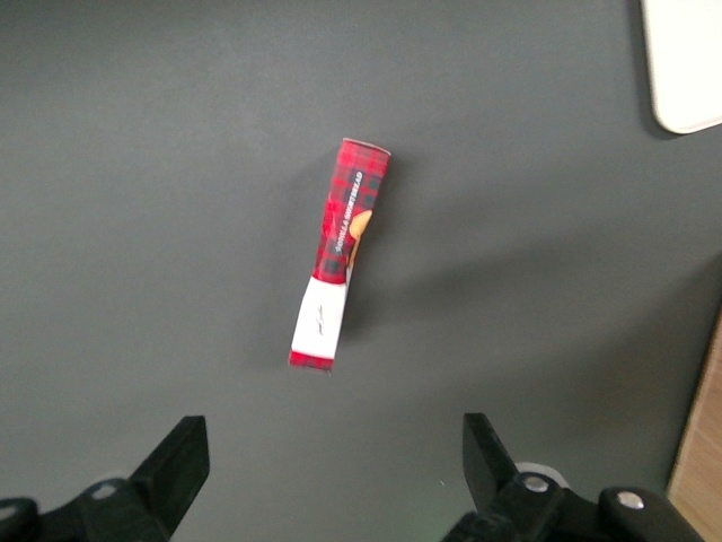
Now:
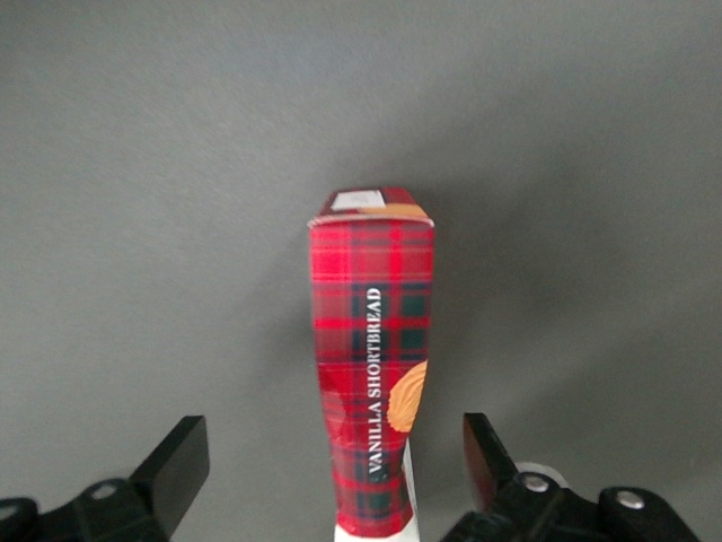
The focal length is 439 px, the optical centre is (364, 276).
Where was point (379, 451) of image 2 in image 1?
[342, 242]
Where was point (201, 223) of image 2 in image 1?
[276, 133]
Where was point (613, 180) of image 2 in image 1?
[490, 178]
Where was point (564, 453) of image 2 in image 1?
[431, 325]
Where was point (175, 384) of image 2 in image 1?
[231, 218]
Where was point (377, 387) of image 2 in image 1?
[349, 215]
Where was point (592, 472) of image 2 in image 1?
[443, 342]
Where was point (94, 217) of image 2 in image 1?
[221, 113]
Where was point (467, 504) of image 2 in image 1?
[370, 341]
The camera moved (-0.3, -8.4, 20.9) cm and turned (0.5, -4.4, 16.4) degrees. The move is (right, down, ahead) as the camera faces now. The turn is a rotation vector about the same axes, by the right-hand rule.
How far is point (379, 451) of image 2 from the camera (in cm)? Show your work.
Match in image 1: (342, 242)
Lens distortion: small
Corrected for the turn = (342, 242) rotated by (-0.5, 4.4, -16.4) degrees = (367, 249)
Parallax in y = 249 - 451 = -202 px
Pixels from centre = 249 - 276 = -27 px
Depth = (focal length * move down - pixels from centre * move ahead) / parallax = (439 * (-8.4) - (-27) * 20.9) / (-202) = (-3687.6 - (-564.3)) / (-202) = -3123.3 / (-202) = 15.5 cm
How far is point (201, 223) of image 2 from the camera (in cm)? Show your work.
Match in image 1: (276, 133)
Lens distortion: small
Corrected for the turn = (276, 133) rotated by (-0.5, 4.4, -16.4) degrees = (275, 165)
Parallax in x = 275 - 201 = 74 px
Pixels from centre = 275 - 364 = -89 px
Depth = (focal length * move right - pixels from centre * move ahead) / parallax = (439 * (-0.3) - (-89) * 20.9) / 74 = (-131.7 - (-1860.1)) / 74 = 1728.4 / 74 = 23.4 cm
